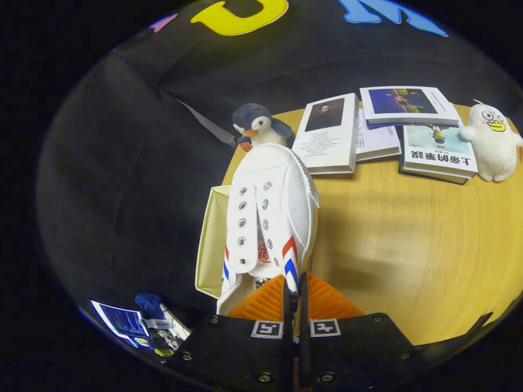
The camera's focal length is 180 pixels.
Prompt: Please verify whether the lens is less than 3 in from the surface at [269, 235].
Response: No.

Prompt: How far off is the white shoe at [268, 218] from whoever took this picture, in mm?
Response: 136 mm.

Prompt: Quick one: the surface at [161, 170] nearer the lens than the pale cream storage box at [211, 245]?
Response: No.

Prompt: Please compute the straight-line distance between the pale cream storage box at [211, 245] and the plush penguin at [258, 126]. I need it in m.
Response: 0.342 m.

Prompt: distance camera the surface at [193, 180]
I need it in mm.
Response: 1006 mm.

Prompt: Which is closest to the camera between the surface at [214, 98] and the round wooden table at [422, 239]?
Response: The round wooden table at [422, 239].

